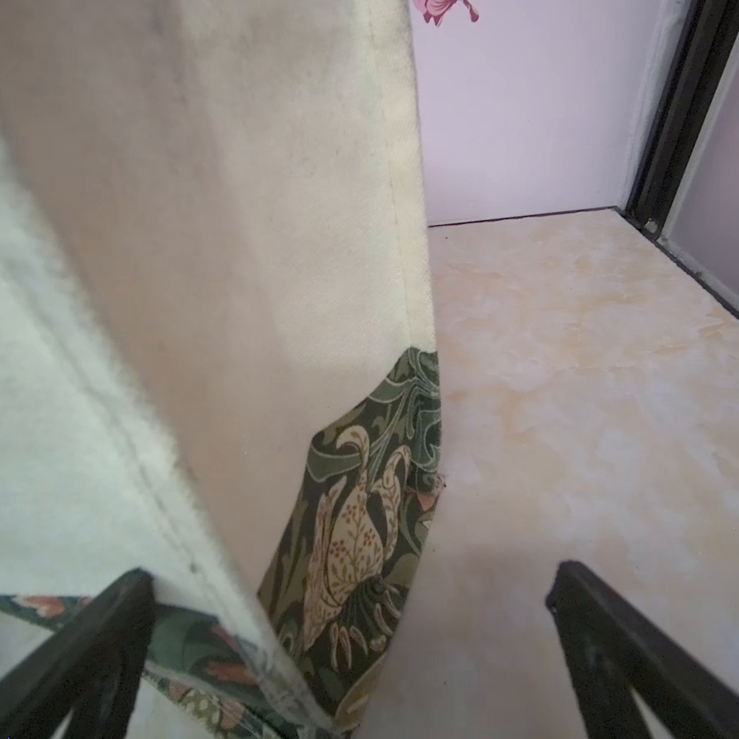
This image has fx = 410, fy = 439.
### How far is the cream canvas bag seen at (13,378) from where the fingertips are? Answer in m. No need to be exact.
Around 0.08m, I'd say.

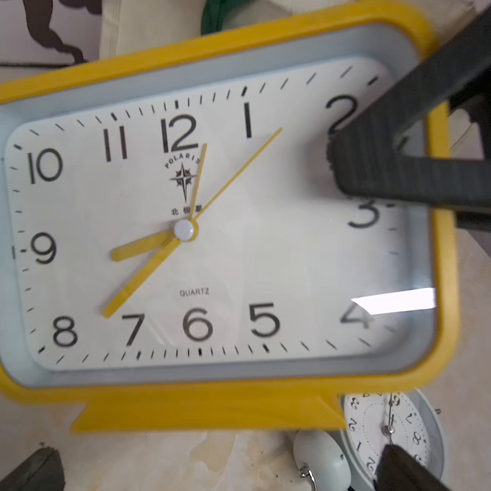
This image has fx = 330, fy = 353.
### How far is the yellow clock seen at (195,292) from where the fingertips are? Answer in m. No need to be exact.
Around 0.05m, I'd say.

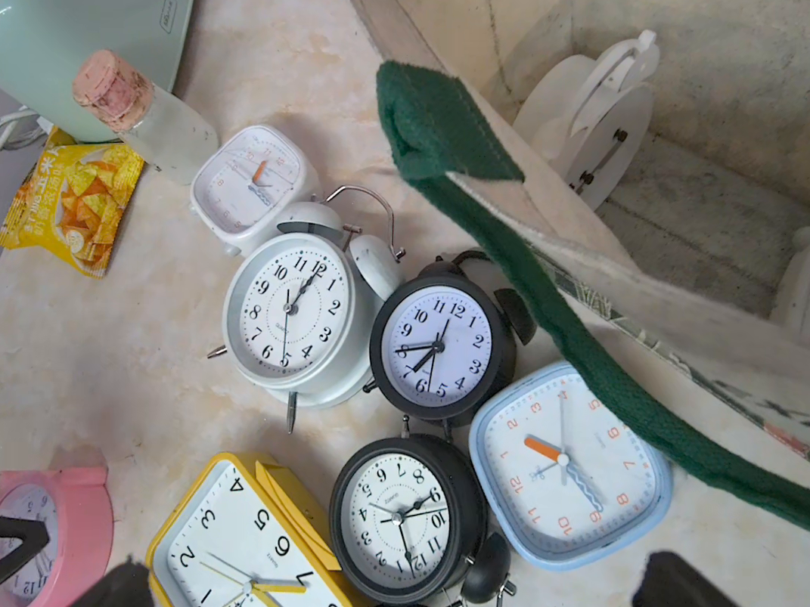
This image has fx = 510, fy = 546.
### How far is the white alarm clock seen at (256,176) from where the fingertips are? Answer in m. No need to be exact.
Around 0.37m, I'd say.

